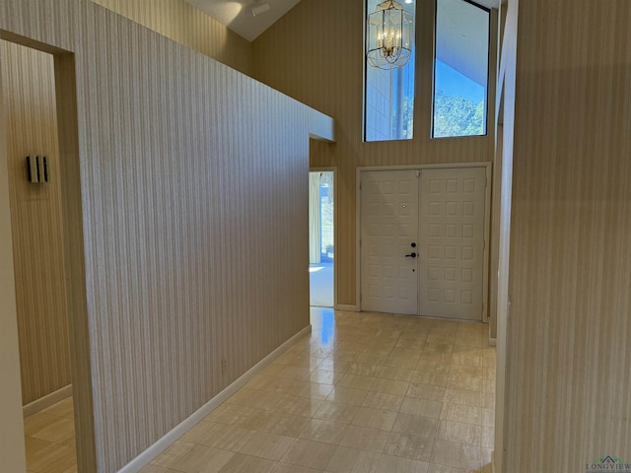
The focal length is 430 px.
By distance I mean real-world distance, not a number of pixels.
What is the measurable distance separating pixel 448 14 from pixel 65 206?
5423 millimetres

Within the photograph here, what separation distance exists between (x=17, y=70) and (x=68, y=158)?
159cm

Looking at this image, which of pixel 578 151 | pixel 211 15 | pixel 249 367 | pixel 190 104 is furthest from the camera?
pixel 211 15

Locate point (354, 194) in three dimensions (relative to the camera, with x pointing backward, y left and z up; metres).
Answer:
(-6.21, -0.56, 0.60)

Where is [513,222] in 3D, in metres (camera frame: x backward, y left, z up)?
(-1.55, -0.71, 0.05)

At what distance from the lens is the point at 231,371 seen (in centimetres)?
370

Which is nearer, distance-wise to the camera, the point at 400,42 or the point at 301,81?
the point at 400,42

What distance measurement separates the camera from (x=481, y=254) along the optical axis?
570cm

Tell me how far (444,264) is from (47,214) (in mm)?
4659

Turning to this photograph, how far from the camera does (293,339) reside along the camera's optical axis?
16.2 feet

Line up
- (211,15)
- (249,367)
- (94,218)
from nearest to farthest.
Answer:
(94,218) < (249,367) < (211,15)

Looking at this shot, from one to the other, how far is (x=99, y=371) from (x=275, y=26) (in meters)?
5.52

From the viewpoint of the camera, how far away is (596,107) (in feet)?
4.75

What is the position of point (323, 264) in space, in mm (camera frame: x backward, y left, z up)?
(-11656, -227, -761)

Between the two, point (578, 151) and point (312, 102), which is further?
point (312, 102)

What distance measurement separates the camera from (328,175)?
36.7 feet

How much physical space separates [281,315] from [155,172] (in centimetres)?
234

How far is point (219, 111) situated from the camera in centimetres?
350

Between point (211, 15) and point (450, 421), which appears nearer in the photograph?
point (450, 421)

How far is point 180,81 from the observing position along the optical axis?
9.98 ft

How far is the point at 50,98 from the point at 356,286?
172 inches

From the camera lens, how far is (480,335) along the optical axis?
17.2 ft

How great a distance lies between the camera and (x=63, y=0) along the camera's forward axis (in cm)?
216
